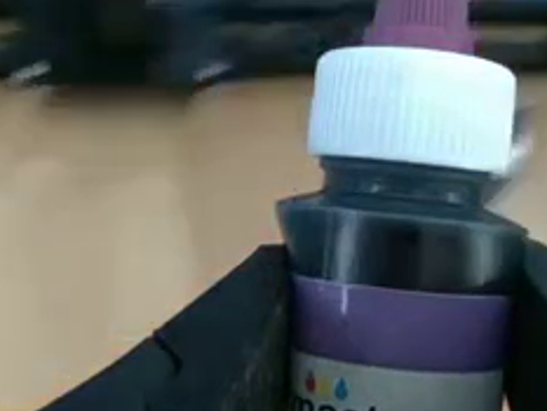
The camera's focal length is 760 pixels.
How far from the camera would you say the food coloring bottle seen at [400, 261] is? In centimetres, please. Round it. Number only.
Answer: 9
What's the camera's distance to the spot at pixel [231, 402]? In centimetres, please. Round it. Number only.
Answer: 7
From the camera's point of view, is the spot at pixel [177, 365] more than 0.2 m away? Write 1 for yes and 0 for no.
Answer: 0
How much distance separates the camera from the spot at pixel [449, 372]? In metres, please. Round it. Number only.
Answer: 0.09
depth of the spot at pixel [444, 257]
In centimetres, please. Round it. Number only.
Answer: 9
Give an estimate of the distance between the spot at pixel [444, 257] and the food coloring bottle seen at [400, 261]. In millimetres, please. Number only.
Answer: 5
